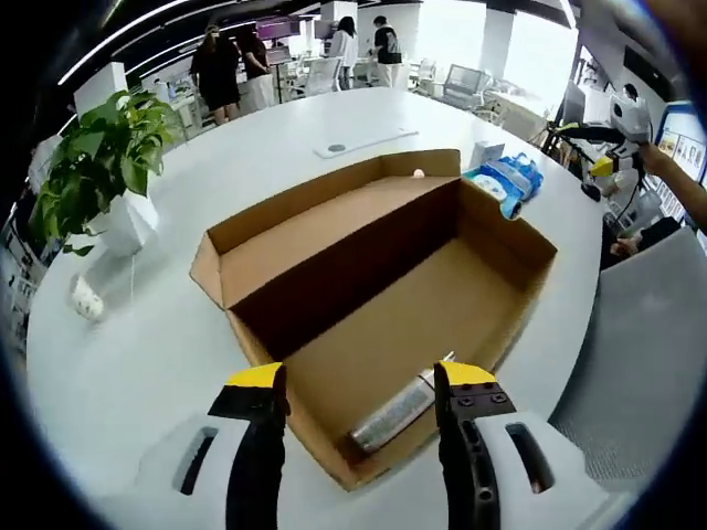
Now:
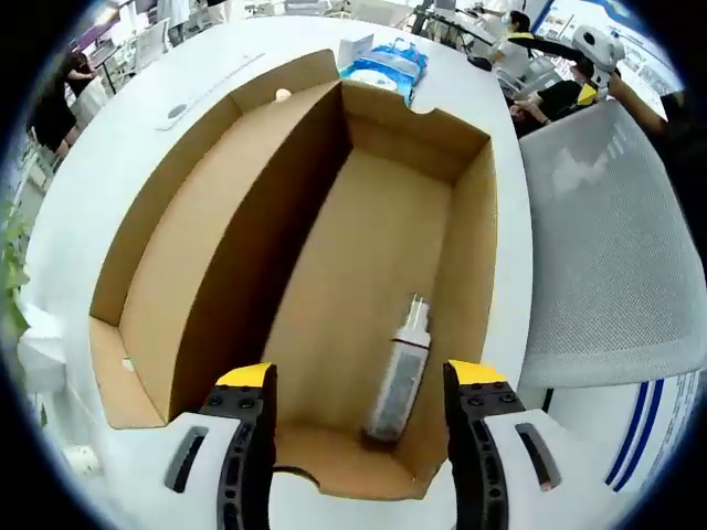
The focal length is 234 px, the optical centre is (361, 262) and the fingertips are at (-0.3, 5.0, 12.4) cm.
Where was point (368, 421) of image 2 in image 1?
[357, 425]
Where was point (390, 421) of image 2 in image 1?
[374, 434]
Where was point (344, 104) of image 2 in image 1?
[458, 199]
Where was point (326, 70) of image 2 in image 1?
[453, 166]
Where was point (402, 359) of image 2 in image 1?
[414, 392]
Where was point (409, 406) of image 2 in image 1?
[397, 430]
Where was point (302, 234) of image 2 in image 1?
[378, 288]
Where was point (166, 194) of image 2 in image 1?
[299, 207]
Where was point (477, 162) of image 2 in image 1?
[540, 272]
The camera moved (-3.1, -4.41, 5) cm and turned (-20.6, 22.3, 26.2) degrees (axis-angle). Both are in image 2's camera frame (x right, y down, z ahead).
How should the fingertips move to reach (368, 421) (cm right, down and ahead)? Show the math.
Same point in image 1: (357, 425)
Lens distortion: noticeable, but triangulation still works here
With the camera's turn undone = (357, 425) rotated by (20.6, -22.3, -26.2) degrees = (319, 332)
Parallax in y = 332 − 421 = -89 px
Pixels from centre = 332 − 262 = 70 px
Depth = (focal length × move down − pixels from centre × move ahead) ÷ parallax = (234 × (-4.41) − 70 × 5) ÷ (-89) = (-1031.94 − 350) ÷ (-89) = -1381.94 ÷ (-89) = 15.5 cm
Right of the camera ≈ 0.5 cm
Down from the camera ≈ 12.6 cm
From the fingertips = (right, down, depth) − fingertips = (0.5, 12.6, 15.5) − (-0.3, 5.0, 12.4) = (0.8, 7.6, 3.1) cm
Between the fingers? no
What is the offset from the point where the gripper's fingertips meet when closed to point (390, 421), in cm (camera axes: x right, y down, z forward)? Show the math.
Same point in image 1: (374, 434)
Lens distortion: noticeable, but triangulation still works here
With the camera's turn undone = (374, 434) rotated by (20.6, -22.3, -26.2) degrees = (335, 330)
Parallax in y = 330 − 421 = -91 px
Pixels from centre = 330 − 262 = 68 px
Depth = (focal length × move down − pixels from centre × move ahead) ÷ parallax = (234 × (-4.41) − 68 × 5) ÷ (-91) = (-1031.94 − 340) ÷ (-91) = -1371.94 ÷ (-91) = 15.1 cm
Right of the camera ≈ 2.2 cm
Down from the camera ≈ 12.4 cm
From the fingertips = (right, down, depth) − fingertips = (2.2, 12.4, 15.1) − (-0.3, 5.0, 12.4) = (2.5, 7.4, 2.7) cm
Between the fingers? no
